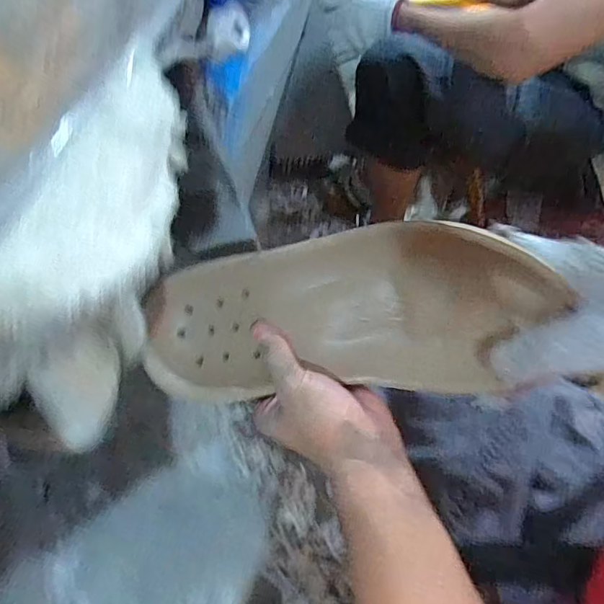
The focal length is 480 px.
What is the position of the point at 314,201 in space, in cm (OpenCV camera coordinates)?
(3.6, -28.9, 138.9)

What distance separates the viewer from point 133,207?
0.664 feet

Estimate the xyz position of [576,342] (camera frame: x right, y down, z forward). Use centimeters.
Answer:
(15.2, 2.2, 26.7)

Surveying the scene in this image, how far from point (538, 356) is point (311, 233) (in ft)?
3.926

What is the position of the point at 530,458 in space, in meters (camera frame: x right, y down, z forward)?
(0.196, 0.134, 0.415)

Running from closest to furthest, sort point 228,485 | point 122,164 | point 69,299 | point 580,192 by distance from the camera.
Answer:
point 69,299, point 122,164, point 228,485, point 580,192

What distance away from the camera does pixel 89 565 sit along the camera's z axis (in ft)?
1.747

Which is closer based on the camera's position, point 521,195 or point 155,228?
point 155,228

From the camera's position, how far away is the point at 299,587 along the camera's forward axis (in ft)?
2.855

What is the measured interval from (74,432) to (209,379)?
0.122 meters

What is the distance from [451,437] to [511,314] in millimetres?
185

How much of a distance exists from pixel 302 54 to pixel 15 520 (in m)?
0.796

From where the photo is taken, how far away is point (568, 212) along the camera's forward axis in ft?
2.873

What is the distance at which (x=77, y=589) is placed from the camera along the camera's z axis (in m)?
0.511

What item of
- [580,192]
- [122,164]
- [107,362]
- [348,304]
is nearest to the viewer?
[122,164]

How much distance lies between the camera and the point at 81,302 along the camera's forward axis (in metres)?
0.174

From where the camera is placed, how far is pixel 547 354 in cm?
27.5

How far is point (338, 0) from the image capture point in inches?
30.23

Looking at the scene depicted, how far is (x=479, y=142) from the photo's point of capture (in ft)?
2.586

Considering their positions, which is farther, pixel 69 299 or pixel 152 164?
pixel 152 164

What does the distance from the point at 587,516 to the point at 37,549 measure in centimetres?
53.2

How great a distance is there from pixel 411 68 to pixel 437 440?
51.1cm

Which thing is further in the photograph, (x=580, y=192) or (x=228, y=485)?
(x=580, y=192)
